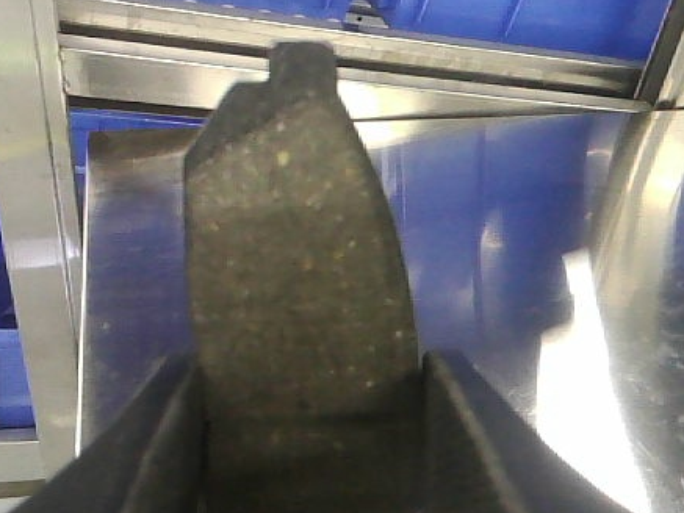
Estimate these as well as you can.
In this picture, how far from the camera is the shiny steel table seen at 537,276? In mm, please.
534 mm
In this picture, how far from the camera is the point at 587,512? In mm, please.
79 mm
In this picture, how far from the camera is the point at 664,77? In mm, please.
764 mm
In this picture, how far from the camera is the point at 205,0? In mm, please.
729 mm
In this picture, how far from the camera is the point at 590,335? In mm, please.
493 mm
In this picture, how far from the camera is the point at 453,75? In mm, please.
745 mm
